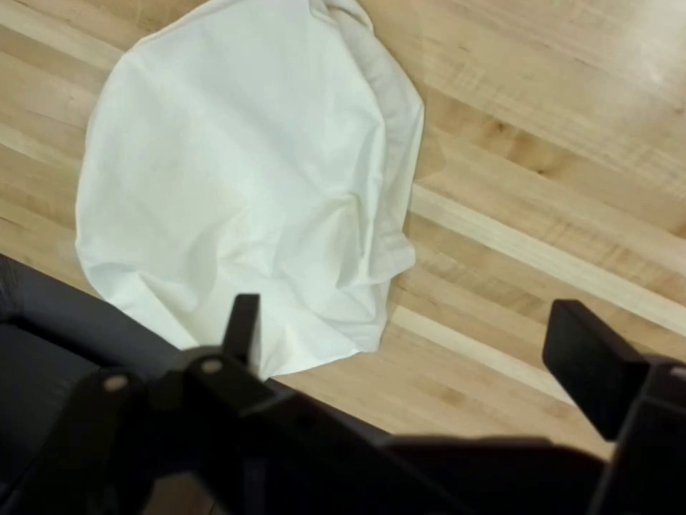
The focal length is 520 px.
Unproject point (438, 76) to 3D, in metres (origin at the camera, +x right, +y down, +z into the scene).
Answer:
(0.069, -0.133, 0.388)

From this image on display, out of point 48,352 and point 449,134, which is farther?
point 48,352

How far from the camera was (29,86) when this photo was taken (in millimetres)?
469

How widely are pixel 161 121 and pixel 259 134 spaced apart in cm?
8.2

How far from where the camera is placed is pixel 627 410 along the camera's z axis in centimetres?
12.9

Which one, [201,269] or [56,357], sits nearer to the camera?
[201,269]

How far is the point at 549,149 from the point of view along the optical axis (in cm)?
40.3

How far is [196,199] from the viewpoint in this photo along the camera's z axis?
17.59 inches

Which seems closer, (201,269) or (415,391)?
(201,269)

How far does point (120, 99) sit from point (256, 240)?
6.17 inches

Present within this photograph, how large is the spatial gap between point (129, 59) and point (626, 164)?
0.377m

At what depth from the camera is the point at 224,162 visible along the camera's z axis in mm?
437

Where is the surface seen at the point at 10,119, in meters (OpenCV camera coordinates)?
(-0.327, -0.135, 0.497)

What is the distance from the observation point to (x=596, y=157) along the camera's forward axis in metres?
0.399

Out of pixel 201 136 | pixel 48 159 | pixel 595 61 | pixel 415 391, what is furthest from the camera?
pixel 415 391

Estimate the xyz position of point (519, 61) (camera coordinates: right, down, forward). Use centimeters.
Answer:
(12.2, -13.6, 37.2)

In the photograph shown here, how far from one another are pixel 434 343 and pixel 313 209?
22.0 cm

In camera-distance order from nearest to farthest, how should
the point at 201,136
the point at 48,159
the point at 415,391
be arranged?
the point at 201,136 < the point at 48,159 < the point at 415,391

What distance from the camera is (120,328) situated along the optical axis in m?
2.215

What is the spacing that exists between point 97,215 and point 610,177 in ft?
1.295

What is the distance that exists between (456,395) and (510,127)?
31.7cm

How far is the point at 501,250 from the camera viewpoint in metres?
0.463

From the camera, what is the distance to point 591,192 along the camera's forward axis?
415 mm
